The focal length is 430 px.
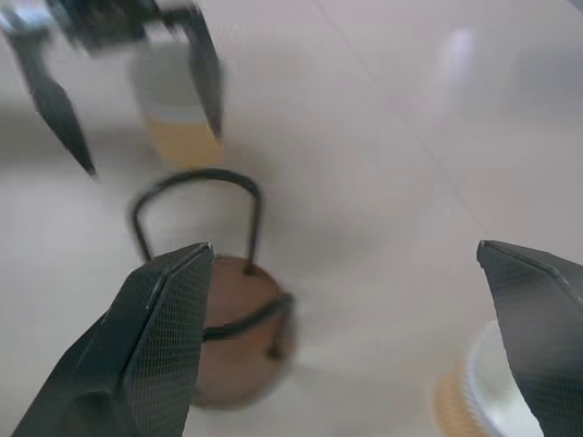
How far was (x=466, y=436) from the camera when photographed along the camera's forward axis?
0.252 metres

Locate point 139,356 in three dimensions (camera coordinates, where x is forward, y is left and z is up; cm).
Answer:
(6.4, 2.2, -2.0)

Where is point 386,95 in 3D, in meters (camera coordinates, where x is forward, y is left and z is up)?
(0.452, -0.101, 0.131)

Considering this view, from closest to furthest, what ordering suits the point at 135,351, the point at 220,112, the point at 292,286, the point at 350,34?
the point at 135,351 → the point at 220,112 → the point at 292,286 → the point at 350,34

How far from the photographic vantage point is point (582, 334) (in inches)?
2.58

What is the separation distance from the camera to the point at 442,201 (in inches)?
15.27

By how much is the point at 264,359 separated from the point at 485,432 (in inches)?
5.54

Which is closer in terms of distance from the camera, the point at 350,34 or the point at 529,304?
the point at 529,304

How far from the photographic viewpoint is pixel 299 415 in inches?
10.99

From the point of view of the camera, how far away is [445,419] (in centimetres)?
27.0

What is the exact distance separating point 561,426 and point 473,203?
0.347 meters

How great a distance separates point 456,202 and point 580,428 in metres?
0.343

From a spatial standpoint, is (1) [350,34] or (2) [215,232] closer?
(2) [215,232]

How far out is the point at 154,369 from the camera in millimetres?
68

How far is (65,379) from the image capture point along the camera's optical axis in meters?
0.061

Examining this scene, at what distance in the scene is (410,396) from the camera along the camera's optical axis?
295 millimetres

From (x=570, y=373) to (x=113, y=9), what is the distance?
0.795 ft

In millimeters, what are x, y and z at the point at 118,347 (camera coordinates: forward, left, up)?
(64, 25, -19)

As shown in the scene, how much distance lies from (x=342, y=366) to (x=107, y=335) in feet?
0.842

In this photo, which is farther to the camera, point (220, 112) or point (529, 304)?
point (220, 112)

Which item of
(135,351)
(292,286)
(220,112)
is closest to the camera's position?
(135,351)

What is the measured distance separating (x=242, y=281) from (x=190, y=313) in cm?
22.9

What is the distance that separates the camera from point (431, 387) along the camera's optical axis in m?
0.300
